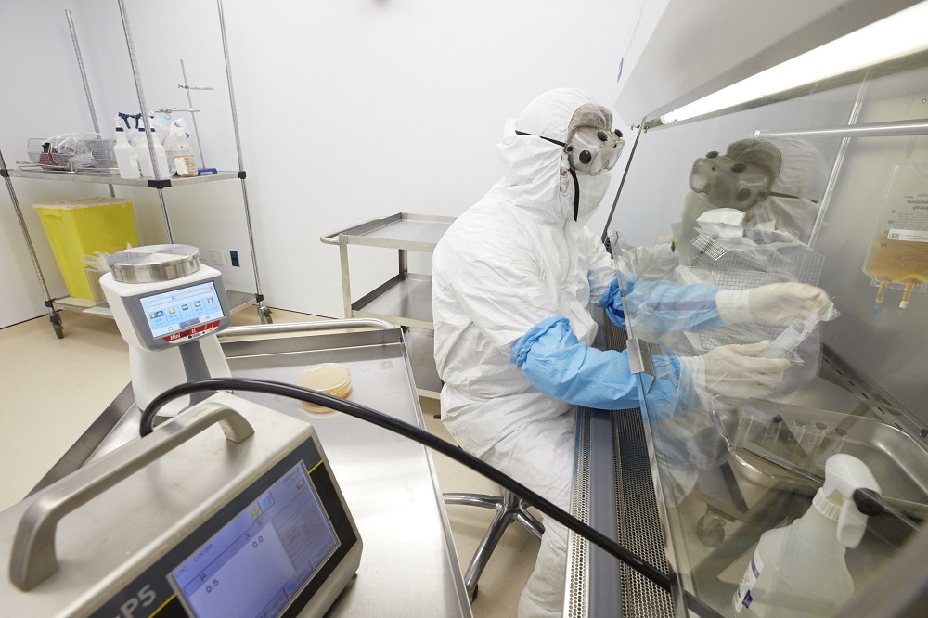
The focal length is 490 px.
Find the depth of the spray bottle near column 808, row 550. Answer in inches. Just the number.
24.8
